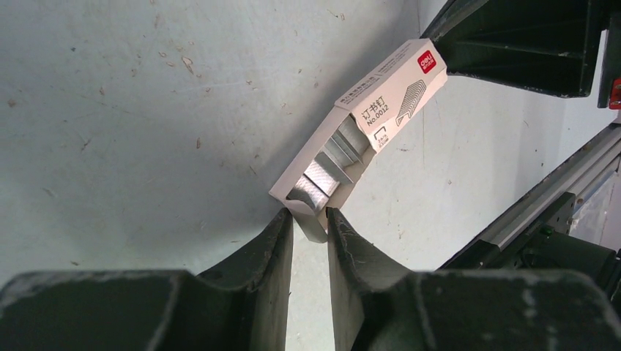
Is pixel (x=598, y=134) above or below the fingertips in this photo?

Pixel (x=598, y=134) appears above the fingertips in the photo.

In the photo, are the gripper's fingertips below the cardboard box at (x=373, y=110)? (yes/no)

Yes.

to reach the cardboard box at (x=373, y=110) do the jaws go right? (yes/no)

Yes

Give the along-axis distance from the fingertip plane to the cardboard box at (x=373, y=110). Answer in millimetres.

About 33 mm, forward only.

